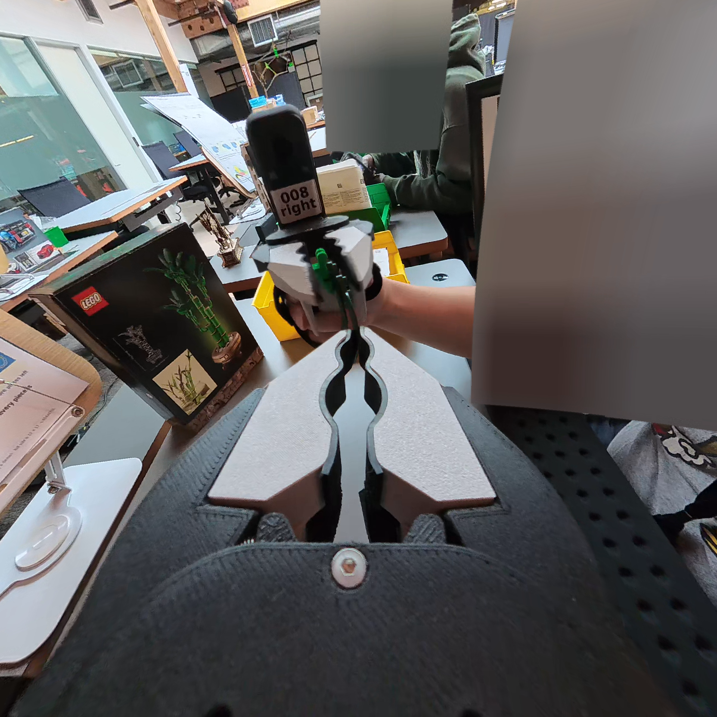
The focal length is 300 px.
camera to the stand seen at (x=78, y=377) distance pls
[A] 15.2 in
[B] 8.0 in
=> A
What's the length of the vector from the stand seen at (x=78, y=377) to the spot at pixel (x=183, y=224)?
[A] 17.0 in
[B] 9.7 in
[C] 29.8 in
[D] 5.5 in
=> B
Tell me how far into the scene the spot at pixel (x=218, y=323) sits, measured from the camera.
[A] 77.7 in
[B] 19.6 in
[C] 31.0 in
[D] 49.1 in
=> B
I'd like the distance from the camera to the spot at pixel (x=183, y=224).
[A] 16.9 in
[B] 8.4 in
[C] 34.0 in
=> A
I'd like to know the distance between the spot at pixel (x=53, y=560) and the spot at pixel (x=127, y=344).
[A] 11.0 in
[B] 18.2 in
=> A
